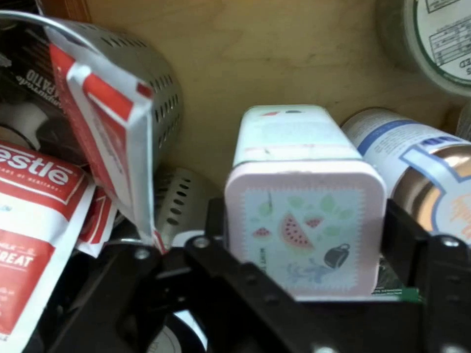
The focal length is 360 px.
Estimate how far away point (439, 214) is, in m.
0.183
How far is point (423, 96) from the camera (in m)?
0.299
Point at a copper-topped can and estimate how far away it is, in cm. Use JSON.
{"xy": [457, 185], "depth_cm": 17.8}
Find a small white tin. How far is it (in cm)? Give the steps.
Location: (306, 191)
Opposite edges: (225, 193), (384, 211)
Size in pixels = √((384 − 225)² + (211 − 193)²) = 160 px
True size ≈ 6.3 cm
Distance = focal length × true size / size in pixels = 360 × 6.3 / 160 = 14.2 cm
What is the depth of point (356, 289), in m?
0.155
